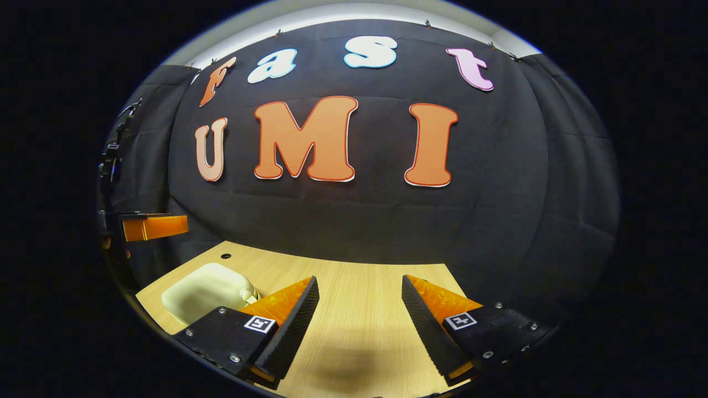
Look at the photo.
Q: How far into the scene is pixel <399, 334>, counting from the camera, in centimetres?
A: 32.0
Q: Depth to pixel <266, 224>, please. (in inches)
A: 25.0
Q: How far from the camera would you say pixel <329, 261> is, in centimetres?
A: 66.8
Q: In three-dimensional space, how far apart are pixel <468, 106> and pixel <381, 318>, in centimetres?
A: 76.9
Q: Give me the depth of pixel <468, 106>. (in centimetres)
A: 39.8
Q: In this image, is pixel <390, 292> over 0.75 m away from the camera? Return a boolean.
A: False
